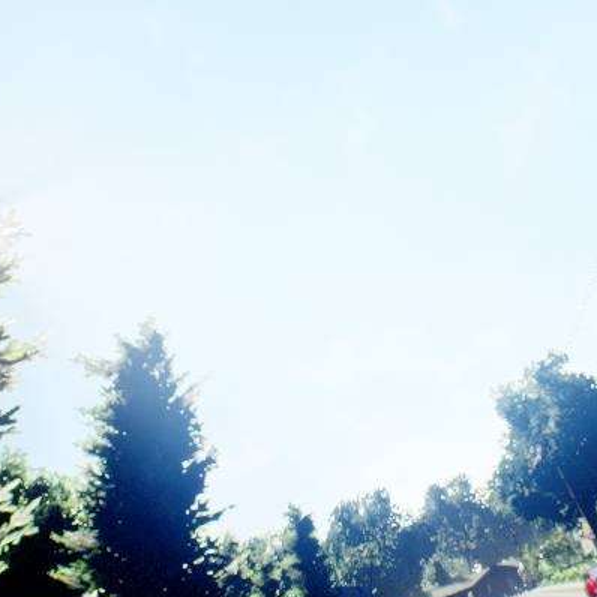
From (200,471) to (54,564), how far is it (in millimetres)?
45578

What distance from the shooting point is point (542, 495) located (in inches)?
2235

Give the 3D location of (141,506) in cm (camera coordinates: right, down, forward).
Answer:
(-309, 423, 1060)

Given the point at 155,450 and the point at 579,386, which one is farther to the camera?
the point at 579,386

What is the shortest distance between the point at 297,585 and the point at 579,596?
26.8 m

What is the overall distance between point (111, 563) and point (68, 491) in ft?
186

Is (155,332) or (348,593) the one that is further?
(348,593)

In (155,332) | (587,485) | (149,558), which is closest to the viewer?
(149,558)

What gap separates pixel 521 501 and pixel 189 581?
59011mm

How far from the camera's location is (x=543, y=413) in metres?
55.4

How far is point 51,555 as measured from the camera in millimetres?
56545

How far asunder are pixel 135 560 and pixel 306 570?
47383 mm

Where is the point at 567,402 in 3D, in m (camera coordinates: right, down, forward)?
(32.80, 12.58, 54.82)

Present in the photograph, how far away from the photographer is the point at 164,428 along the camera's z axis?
40.0 feet

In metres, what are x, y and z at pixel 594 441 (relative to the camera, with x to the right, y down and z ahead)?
(35.86, 17.20, 54.32)

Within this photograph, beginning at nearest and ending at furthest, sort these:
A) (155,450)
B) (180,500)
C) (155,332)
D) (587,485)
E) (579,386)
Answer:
(180,500), (155,450), (155,332), (587,485), (579,386)

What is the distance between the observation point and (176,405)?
12.8 meters

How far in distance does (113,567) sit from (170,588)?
3.89 ft

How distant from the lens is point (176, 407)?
12.1 m

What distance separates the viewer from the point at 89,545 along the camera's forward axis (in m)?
10.8

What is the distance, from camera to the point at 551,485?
53836mm

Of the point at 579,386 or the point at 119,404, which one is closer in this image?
the point at 119,404

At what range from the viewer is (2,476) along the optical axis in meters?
55.3
